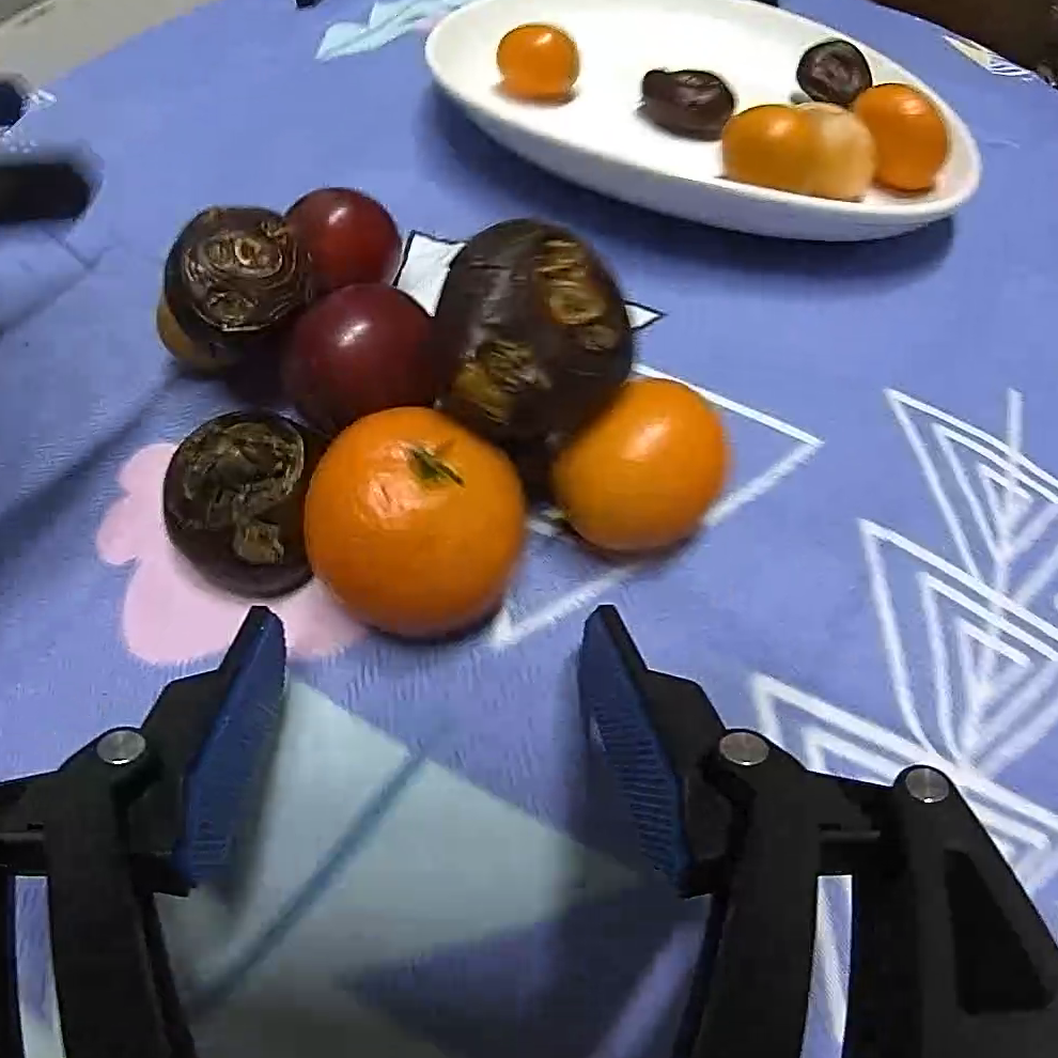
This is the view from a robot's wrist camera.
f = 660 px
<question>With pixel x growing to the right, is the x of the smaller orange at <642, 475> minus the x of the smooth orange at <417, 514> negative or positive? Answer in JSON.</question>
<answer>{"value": "positive"}</answer>
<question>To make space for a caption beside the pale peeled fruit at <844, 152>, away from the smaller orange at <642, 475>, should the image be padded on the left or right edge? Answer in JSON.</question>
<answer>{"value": "right"}</answer>
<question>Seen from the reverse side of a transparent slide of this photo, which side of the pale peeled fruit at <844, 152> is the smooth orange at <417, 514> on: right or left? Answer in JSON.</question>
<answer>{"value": "right"}</answer>
